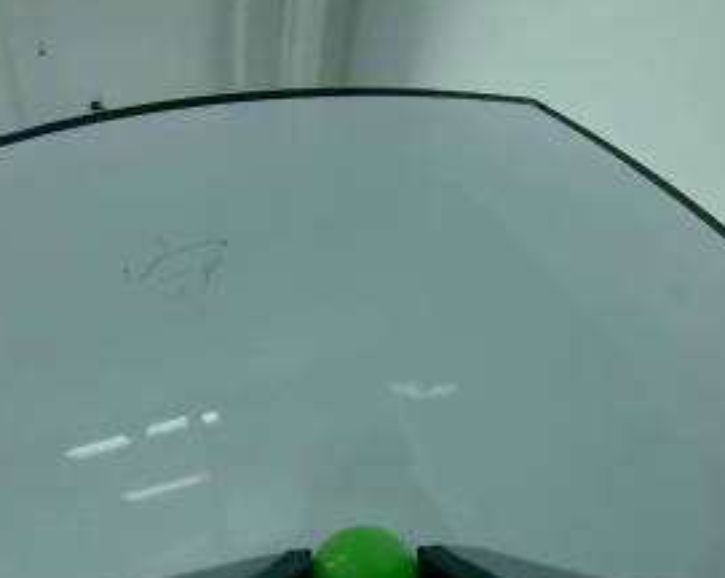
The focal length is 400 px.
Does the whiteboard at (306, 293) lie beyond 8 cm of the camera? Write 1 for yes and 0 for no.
1

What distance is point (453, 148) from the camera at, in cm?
From the viewpoint of this photo, point (453, 148) is 33.6 cm away.

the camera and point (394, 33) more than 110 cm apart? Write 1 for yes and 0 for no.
1

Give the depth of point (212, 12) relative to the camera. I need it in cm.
The depth of point (212, 12) is 173.0 cm.

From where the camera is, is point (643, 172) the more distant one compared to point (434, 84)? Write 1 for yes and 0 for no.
0

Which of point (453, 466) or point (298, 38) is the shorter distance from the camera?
Point (453, 466) and point (298, 38) differ in depth, and the closer of them is point (453, 466).

